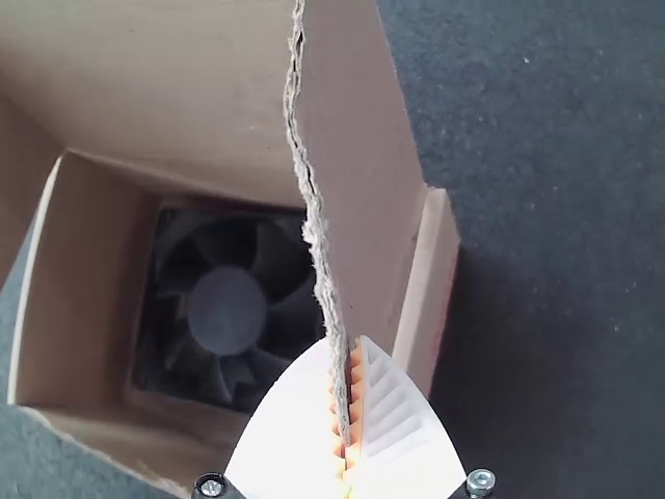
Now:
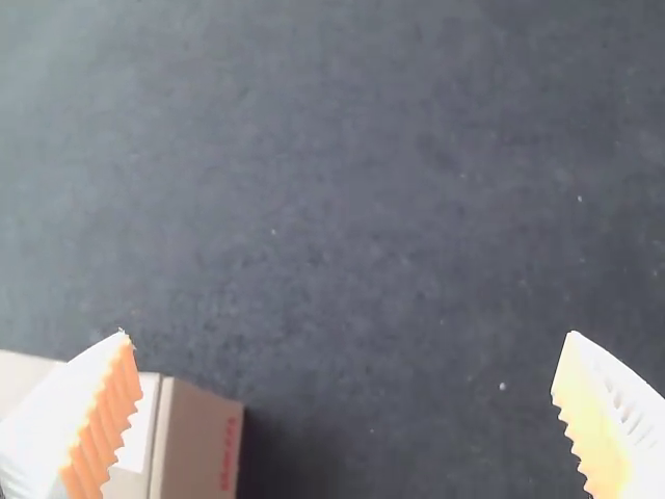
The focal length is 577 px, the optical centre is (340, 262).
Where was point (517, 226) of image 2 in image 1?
out of view
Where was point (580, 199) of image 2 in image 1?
out of view
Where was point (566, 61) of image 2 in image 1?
out of view
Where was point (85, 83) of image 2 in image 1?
out of view
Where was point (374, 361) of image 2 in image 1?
[630, 244]
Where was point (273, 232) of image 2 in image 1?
[526, 60]
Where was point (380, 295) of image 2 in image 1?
[644, 170]
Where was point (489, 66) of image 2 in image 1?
out of view
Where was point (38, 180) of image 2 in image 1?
out of view
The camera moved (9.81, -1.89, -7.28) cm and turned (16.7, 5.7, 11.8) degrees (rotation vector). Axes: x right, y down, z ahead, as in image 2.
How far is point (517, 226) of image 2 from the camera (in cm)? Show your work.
In image 1: out of view, so can't triangulate
Estimated depth ≈ 33.4 cm
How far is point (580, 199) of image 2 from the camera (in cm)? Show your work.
In image 1: out of view, so can't triangulate
Estimated depth ≈ 33.1 cm
